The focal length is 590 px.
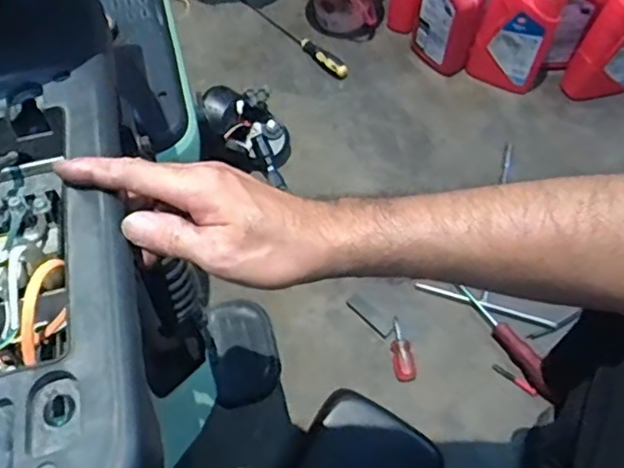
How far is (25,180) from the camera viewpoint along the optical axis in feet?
1.290

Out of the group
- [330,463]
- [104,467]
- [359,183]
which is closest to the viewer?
[104,467]

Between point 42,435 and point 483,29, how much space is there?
990 millimetres

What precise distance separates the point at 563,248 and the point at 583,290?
0.105 feet

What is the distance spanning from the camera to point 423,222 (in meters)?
0.332

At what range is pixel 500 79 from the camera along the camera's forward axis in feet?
3.646

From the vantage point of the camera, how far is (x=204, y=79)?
3.809ft

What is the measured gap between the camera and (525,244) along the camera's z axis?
1.062 ft

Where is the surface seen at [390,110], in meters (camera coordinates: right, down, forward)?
(0.143, -0.227, 1.073)

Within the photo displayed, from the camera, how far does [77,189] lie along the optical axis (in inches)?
13.40

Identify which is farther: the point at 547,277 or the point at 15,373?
the point at 547,277

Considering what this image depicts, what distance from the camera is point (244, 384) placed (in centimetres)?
63.5

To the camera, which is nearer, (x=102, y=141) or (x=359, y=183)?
(x=102, y=141)

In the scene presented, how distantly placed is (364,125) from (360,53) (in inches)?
8.15

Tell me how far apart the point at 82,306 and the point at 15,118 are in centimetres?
17.6

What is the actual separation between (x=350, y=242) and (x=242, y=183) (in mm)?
69

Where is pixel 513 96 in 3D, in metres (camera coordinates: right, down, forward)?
(0.381, -0.263, 1.126)

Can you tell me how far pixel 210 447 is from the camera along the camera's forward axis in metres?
0.789

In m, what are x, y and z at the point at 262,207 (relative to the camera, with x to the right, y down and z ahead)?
(-0.028, -0.015, 0.330)

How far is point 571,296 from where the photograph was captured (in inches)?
13.74

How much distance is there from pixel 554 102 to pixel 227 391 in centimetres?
85.7

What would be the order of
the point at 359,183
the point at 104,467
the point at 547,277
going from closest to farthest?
the point at 104,467, the point at 547,277, the point at 359,183
